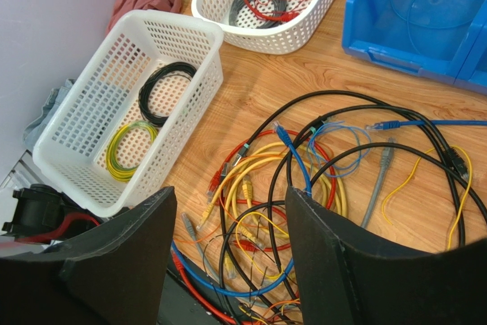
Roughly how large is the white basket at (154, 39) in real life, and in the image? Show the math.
Actual size ~ 35.4 cm
Opposite edges: (74, 201), (192, 17)
Apparent size = sqrt((192 - 74)**2 + (201 - 17)**2) = 219 px
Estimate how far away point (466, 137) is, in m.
0.364
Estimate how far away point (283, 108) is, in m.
0.470
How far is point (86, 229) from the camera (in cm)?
52.4
